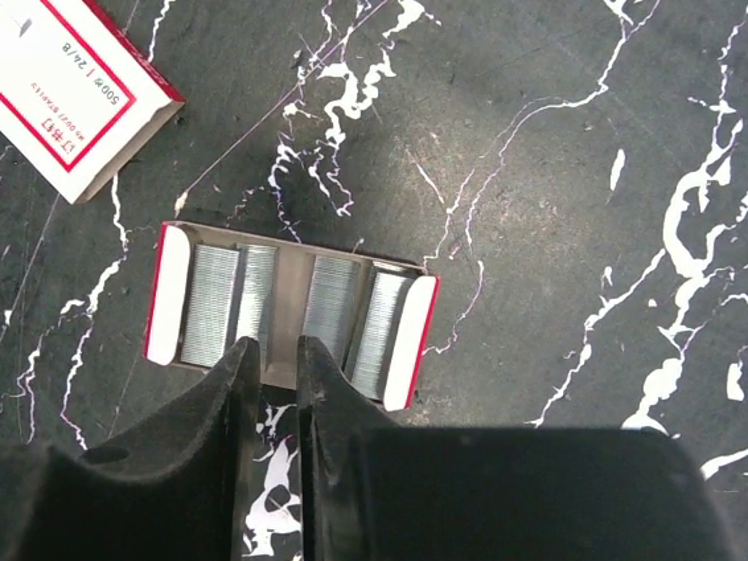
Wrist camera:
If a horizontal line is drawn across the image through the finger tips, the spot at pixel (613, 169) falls above it.
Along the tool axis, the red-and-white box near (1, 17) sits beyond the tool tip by 5.9cm.
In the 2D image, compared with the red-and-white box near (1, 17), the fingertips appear lower.
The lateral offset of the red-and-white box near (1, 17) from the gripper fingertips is 6.6cm to the left.
